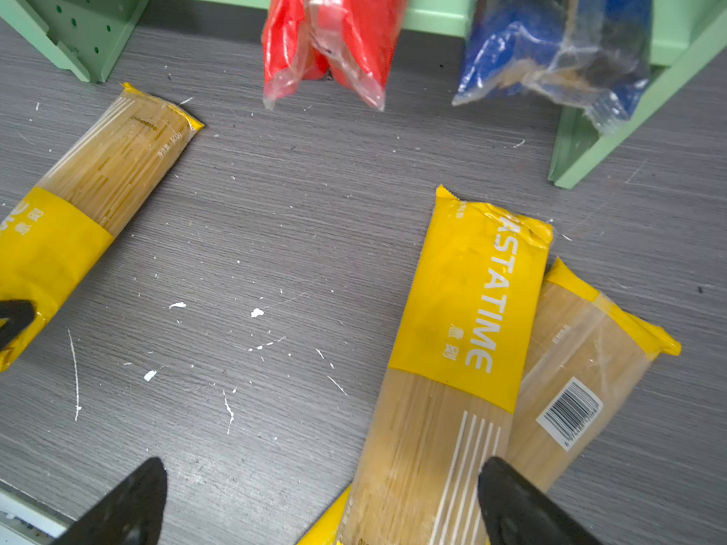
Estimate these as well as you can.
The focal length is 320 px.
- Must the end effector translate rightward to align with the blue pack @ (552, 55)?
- Yes
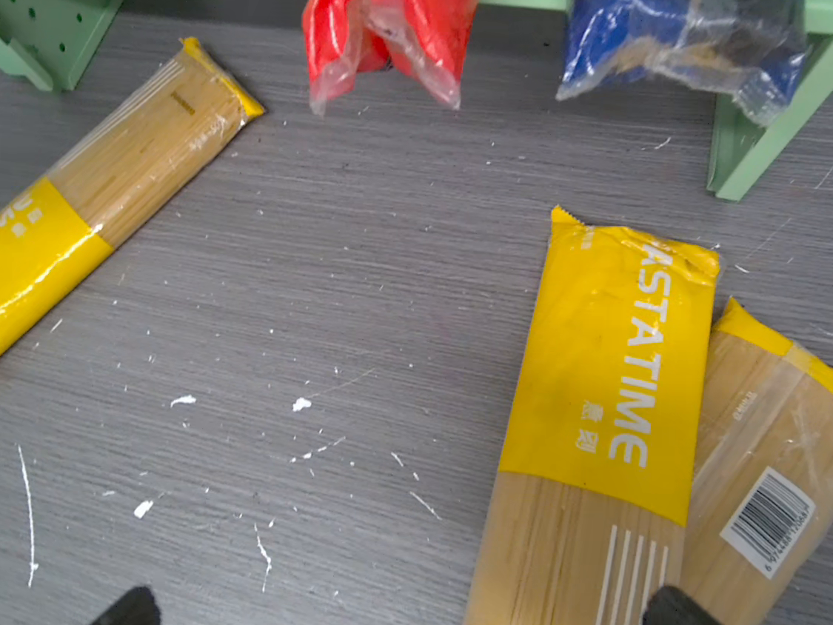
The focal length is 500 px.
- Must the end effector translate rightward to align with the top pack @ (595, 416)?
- Yes
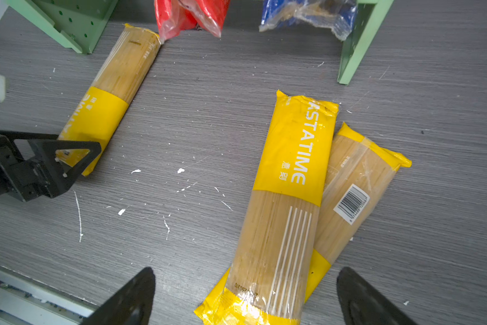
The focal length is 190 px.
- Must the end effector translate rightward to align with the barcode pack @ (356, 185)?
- Yes
